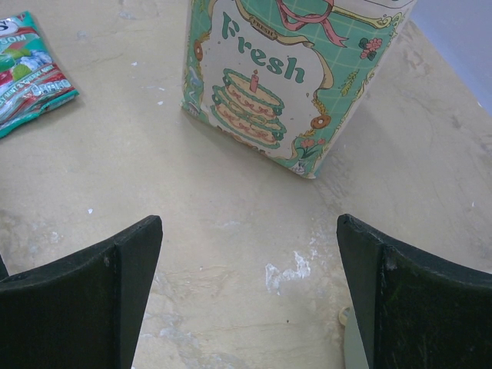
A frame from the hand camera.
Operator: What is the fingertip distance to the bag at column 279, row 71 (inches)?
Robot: I'd put it at 6.1 in.
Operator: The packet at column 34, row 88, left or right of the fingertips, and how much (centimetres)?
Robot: From here, 25.5 cm to the left.
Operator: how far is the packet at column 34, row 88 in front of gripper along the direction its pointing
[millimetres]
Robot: Roughly 233 mm.
